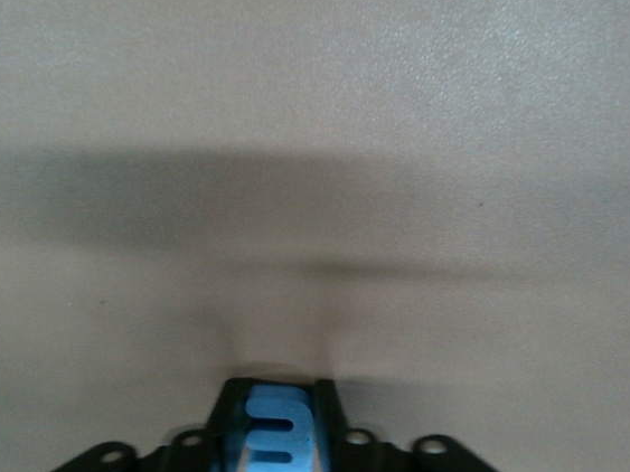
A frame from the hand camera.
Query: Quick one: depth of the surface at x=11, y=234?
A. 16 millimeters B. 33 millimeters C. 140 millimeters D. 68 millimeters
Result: C
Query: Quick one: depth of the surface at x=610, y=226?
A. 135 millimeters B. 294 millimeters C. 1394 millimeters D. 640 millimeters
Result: A
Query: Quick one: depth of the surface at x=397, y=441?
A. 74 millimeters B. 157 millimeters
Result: B
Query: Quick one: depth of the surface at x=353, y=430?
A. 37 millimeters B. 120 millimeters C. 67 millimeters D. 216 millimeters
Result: B
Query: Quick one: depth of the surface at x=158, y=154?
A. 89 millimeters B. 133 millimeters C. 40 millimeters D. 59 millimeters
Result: B
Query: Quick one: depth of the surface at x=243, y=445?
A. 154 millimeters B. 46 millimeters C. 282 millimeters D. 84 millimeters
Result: A
